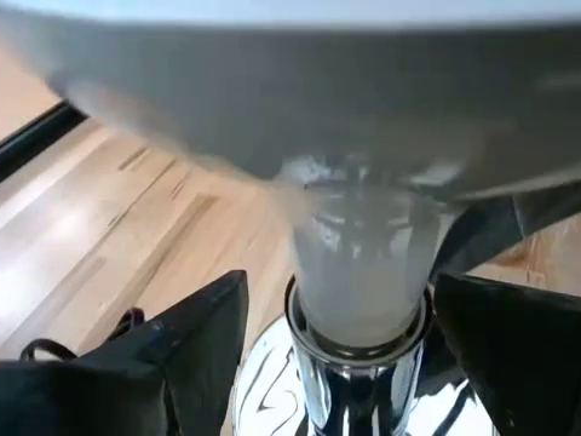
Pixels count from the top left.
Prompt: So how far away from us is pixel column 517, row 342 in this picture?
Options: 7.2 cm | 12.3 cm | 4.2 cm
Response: 7.2 cm

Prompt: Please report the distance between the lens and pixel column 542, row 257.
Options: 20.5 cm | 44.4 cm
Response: 20.5 cm

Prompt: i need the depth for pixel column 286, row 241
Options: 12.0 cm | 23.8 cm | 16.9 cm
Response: 23.8 cm

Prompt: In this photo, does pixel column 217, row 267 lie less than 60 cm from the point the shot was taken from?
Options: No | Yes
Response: Yes

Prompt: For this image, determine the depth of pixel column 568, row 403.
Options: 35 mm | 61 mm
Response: 61 mm

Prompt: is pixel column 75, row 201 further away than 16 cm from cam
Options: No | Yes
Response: Yes

